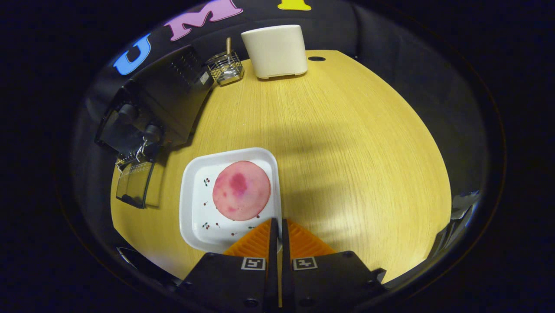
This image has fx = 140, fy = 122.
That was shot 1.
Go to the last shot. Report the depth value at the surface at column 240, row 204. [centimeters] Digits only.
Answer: 17.1
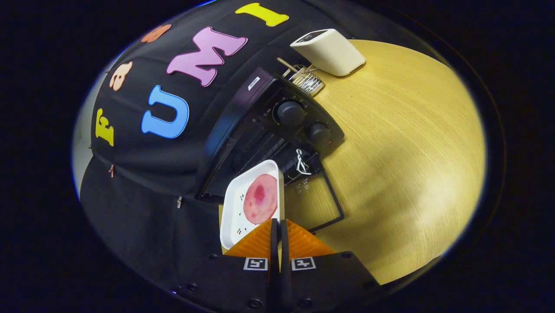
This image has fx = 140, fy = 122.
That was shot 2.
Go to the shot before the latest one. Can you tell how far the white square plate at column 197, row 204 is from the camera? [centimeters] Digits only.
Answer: 18.4
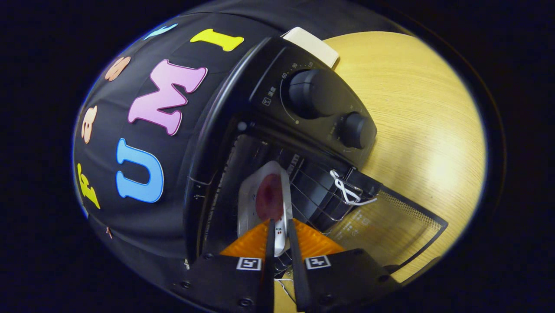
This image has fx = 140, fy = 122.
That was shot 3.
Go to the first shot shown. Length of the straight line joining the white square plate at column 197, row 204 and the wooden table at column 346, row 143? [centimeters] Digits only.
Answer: 24.9
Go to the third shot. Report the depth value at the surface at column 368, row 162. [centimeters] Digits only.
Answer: 18.6
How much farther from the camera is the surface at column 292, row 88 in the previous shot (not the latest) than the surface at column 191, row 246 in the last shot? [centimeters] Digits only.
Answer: 7.3
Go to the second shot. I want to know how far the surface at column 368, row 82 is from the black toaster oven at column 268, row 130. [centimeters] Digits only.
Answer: 31.5
